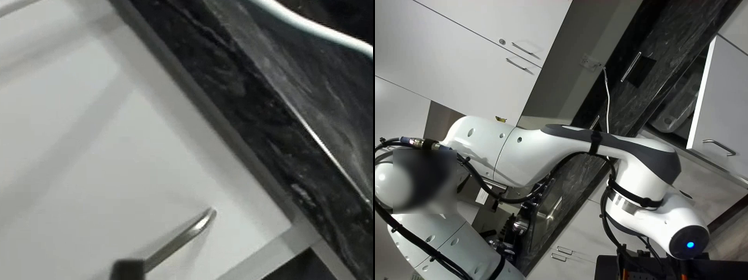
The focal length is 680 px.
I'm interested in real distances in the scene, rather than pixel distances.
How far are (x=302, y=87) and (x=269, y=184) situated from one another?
8.2 cm

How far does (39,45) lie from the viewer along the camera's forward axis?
47.1 centimetres

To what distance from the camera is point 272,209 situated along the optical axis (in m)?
0.45

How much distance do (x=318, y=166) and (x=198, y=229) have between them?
0.09 metres

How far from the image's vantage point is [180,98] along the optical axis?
45.4 cm

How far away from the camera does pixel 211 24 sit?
43.9 centimetres

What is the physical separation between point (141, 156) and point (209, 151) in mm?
47

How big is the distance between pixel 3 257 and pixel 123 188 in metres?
0.11

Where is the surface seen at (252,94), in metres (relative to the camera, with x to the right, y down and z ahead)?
(0.042, -0.028, 0.436)

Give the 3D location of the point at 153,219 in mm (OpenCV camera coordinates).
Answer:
(-23, 56, 472)

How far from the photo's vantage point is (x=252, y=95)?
0.44 metres

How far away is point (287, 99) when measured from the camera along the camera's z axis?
0.44 m

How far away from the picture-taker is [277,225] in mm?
454

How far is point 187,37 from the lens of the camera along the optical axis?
443mm

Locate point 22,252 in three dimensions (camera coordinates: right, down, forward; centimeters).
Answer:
(-12.2, 8.4, 50.5)

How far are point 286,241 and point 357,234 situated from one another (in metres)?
0.05

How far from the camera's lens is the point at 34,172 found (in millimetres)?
488
